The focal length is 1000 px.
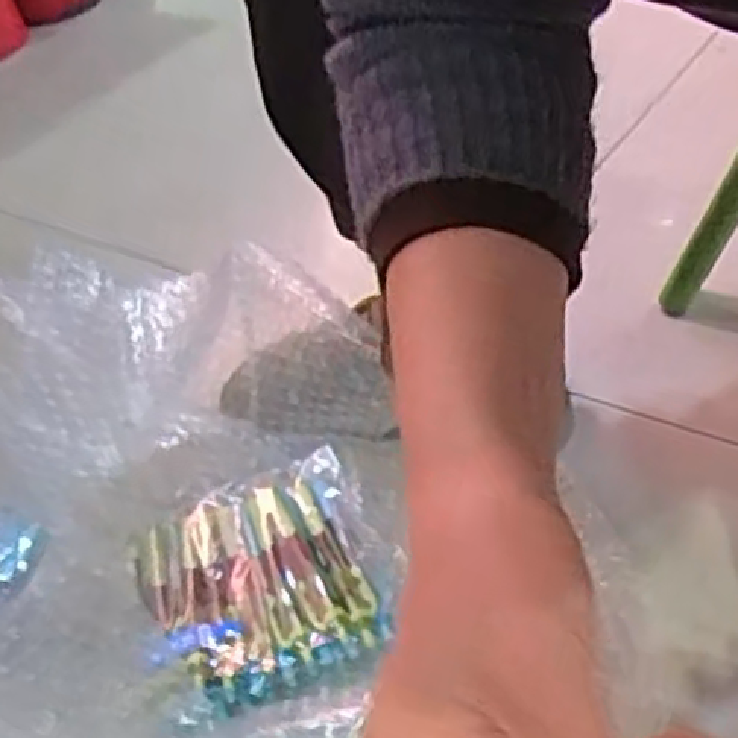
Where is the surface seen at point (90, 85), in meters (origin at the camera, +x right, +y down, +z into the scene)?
(-0.347, -0.360, 1.401)

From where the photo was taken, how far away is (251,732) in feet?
1.619

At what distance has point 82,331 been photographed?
68.9 cm

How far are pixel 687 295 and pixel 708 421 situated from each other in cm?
11.2

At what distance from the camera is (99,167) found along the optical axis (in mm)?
1343

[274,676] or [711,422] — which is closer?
[274,676]

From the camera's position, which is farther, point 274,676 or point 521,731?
point 274,676

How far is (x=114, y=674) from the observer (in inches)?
15.88

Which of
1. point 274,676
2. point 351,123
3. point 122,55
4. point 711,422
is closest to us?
point 351,123

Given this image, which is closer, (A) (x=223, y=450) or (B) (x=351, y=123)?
(B) (x=351, y=123)

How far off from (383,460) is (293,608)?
0.135 meters

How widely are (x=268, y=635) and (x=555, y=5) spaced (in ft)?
1.140

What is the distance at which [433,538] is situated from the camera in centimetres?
26.4

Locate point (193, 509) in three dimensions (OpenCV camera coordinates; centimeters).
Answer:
(-10.5, 8.9, 64.3)

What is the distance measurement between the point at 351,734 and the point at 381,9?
0.329 meters

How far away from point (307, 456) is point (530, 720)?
447mm

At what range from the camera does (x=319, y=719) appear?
0.494 m

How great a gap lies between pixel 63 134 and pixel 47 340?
761 millimetres

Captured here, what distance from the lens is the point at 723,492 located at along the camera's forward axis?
60.4 cm

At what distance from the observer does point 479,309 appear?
305 millimetres

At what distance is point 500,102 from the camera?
13.44 inches

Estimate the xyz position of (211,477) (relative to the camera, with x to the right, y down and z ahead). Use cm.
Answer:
(-9.6, 7.1, 65.7)

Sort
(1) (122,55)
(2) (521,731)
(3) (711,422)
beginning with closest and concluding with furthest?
(2) (521,731) < (3) (711,422) < (1) (122,55)
